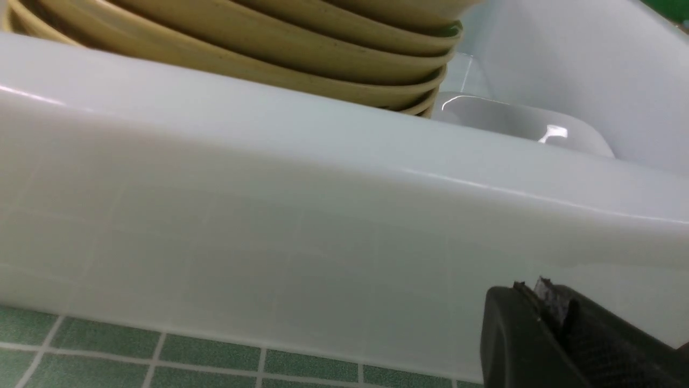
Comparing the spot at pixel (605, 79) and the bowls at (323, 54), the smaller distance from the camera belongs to the bowls at (323, 54).
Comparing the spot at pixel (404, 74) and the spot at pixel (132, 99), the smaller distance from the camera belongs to the spot at pixel (132, 99).
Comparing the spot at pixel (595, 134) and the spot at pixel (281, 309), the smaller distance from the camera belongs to the spot at pixel (281, 309).
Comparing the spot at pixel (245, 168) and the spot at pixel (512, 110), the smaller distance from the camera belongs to the spot at pixel (245, 168).
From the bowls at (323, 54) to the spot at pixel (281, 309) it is 0.099 meters.
